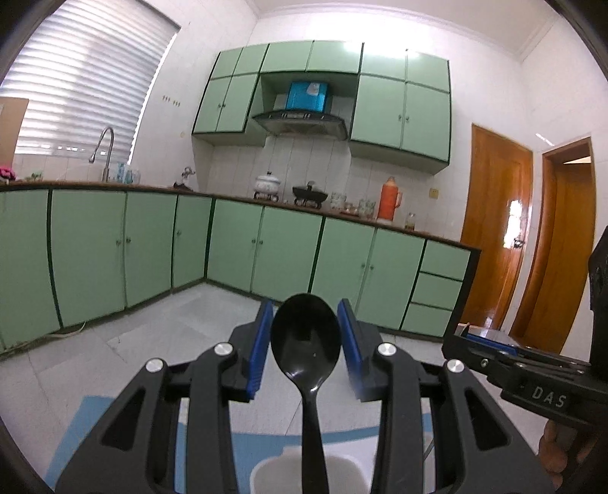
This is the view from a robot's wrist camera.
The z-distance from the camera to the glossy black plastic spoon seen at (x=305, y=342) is 0.10 meters.
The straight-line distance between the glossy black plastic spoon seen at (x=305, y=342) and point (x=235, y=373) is 0.04 meters.
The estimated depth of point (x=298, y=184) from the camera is 2.19 meters.
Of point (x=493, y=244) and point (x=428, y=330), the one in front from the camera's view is point (x=428, y=330).
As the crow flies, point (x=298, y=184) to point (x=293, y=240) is 0.75 meters.
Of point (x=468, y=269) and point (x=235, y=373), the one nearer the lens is point (x=235, y=373).
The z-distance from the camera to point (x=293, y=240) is 1.70 meters.
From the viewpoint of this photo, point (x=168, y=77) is 1.38 meters away.
